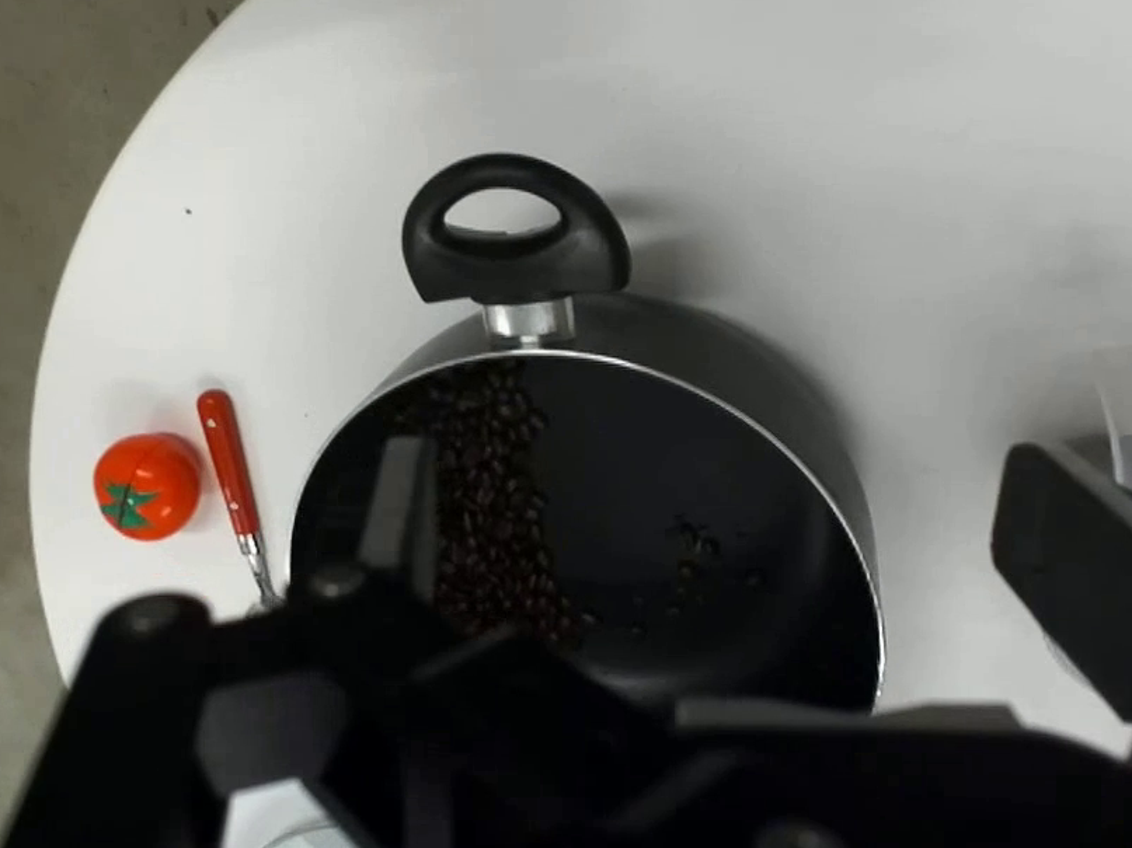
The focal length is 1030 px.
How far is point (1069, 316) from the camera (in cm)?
42.5
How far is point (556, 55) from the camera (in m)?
0.450
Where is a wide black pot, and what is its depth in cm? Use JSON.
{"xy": [689, 442], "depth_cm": 49.6}
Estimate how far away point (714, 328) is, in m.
0.441
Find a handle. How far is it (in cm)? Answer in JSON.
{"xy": [551, 264], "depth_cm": 36.7}
